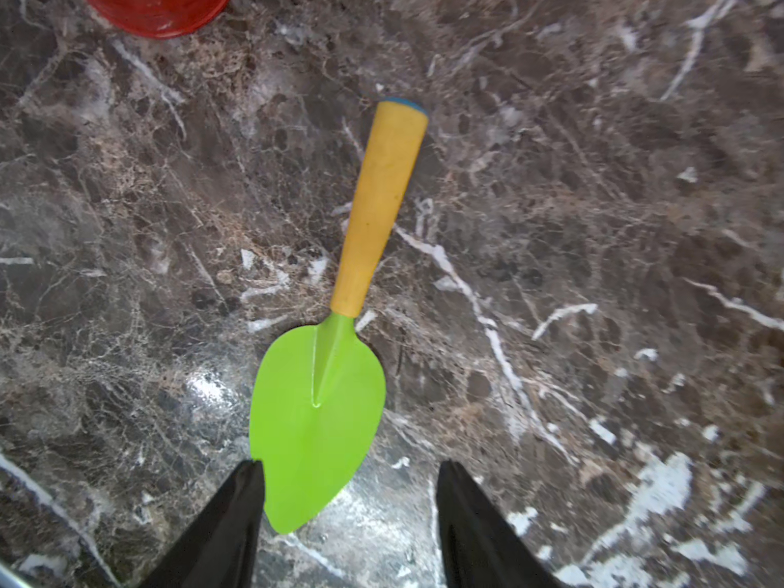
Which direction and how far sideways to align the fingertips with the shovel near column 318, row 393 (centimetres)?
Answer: 1.7 cm left.
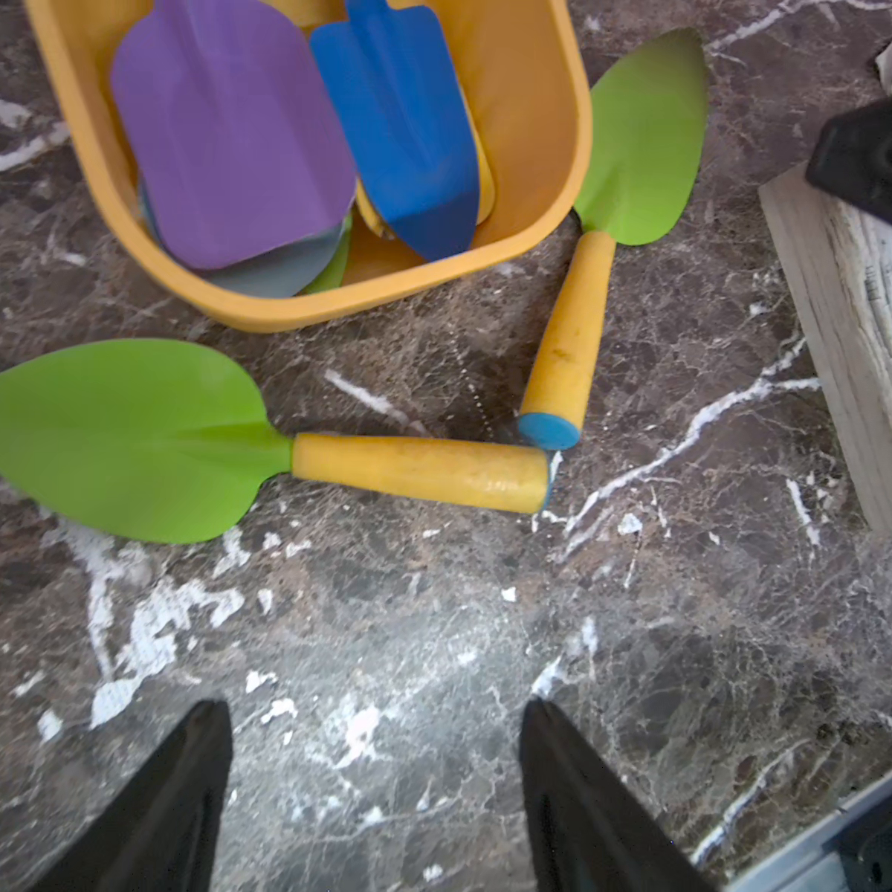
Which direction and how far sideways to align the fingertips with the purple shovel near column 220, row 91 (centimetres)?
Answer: 5.5 cm left.
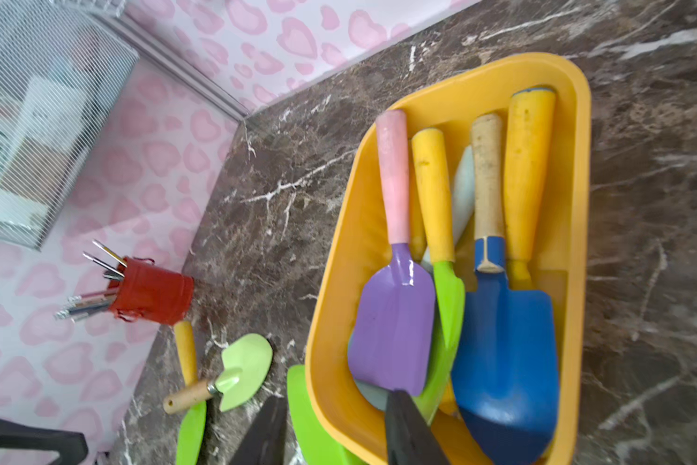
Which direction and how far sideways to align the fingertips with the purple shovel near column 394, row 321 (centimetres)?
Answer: 4.7 cm right.
